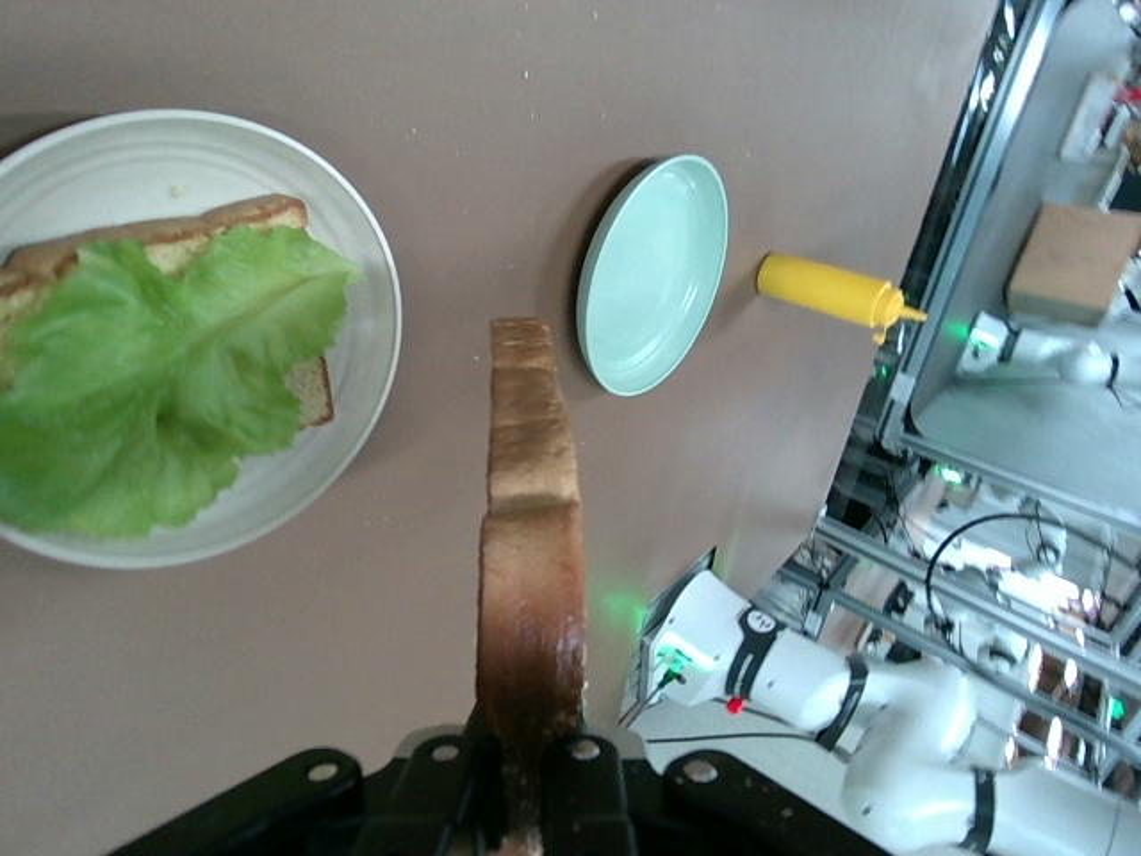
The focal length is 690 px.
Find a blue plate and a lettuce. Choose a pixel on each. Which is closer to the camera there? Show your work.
Blue plate: pixel (655, 257), depth ≈ 58.4 cm
Lettuce: pixel (145, 373), depth ≈ 26.6 cm
Compare the depths: 26.6 < 58.4
Closer to the camera: lettuce
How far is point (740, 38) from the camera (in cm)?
56.4
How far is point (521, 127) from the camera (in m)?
0.418
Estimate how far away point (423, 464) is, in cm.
46.8
